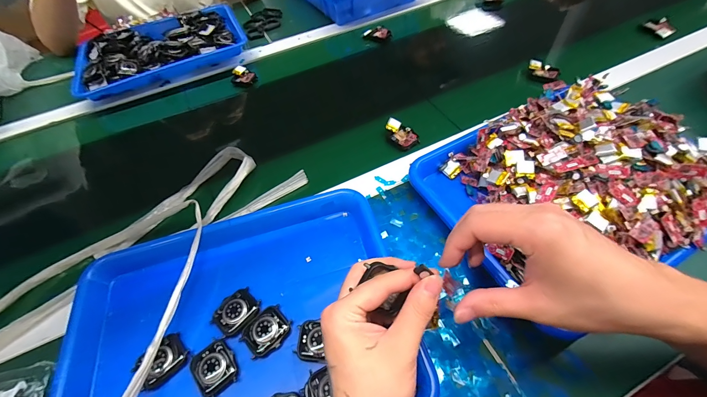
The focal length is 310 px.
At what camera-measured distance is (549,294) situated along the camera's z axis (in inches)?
7.64

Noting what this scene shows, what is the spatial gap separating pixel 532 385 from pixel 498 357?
0.110ft

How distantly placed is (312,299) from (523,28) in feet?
4.291

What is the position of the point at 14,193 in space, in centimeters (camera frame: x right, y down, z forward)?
(-71.0, -1.0, 64.3)

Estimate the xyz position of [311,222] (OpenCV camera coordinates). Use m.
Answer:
(-0.055, 0.031, 0.397)

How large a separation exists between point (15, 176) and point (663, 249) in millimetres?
1007

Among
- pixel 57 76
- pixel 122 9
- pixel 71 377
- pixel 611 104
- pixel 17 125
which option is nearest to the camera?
pixel 71 377

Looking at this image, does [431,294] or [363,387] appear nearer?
[363,387]

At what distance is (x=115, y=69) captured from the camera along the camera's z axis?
22.47 inches

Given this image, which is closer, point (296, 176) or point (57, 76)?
point (296, 176)

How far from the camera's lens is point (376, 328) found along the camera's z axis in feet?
0.700

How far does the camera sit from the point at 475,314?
215mm

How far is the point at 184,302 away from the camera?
0.342 m

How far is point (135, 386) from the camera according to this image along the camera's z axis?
26.8 cm

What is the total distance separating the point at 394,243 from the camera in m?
0.367

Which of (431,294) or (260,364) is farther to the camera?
(260,364)

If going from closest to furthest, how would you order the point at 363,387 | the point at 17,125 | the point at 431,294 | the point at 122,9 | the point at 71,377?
1. the point at 363,387
2. the point at 431,294
3. the point at 71,377
4. the point at 17,125
5. the point at 122,9

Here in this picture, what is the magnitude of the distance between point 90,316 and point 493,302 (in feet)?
1.298

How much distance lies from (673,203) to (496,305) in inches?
9.66

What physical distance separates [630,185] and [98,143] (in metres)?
0.990

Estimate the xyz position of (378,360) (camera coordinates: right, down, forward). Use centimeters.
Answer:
(1.6, 10.3, 19.4)

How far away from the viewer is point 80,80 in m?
0.560

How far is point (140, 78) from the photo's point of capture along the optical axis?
579 mm
